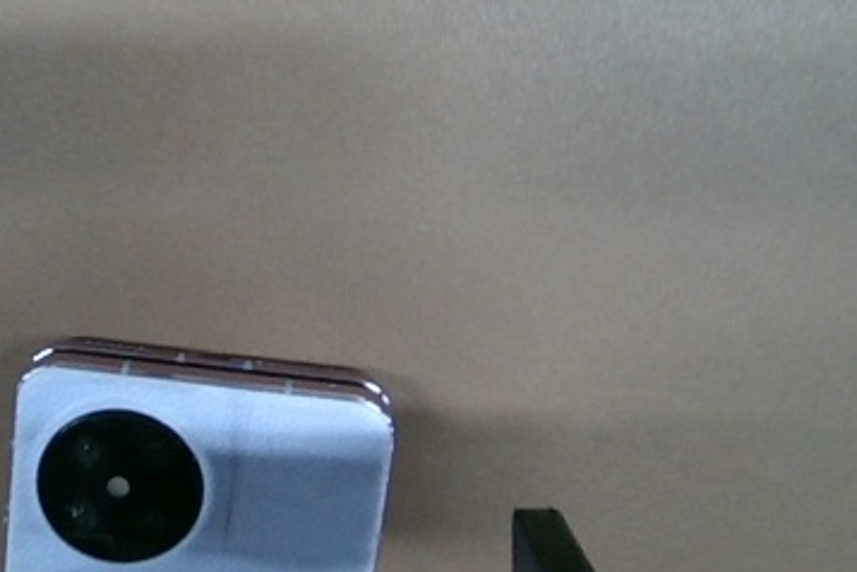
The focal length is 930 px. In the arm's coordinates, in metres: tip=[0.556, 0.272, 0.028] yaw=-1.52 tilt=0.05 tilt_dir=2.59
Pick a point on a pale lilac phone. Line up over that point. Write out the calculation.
Pale lilac phone: at (250, 546)
Spot straight below the gripper: (246, 487)
Offset right in the picture: about 0.000 m
Offset up in the picture: about -0.013 m
Picture right, in the arm's axes = (cos(yaw), sin(yaw)) = (cos(-1.52), sin(-1.52)) = (0.051, -0.999)
Picture up, in the arm's axes = (-sin(yaw), cos(yaw)) = (0.999, 0.051)
Move = offset right * picture right + offset up * picture up = 0.000 * (0.051, -0.999) + (-0.013) * (0.999, 0.051) = (-0.013, -0.001) m
Target = tip + move = (0.556, 0.272) + (-0.013, -0.001) = (0.543, 0.271) m
Distance to move = sqrt((-0.013)^2 + (-0.001)^2) = 0.013 m
Lined up before moving (within 0.02 m)? 0.013 < 0.02, so yes
